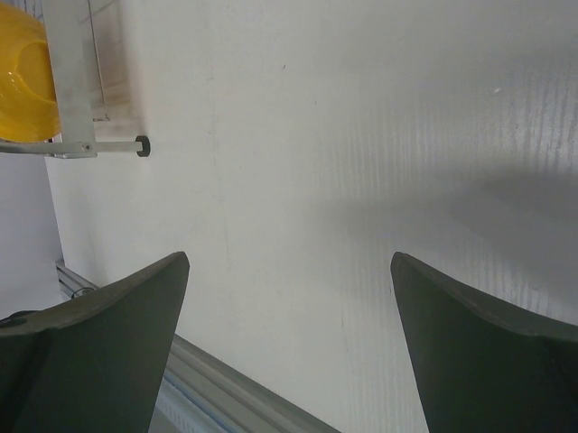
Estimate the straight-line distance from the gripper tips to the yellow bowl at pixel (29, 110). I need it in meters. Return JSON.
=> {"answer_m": 0.320}
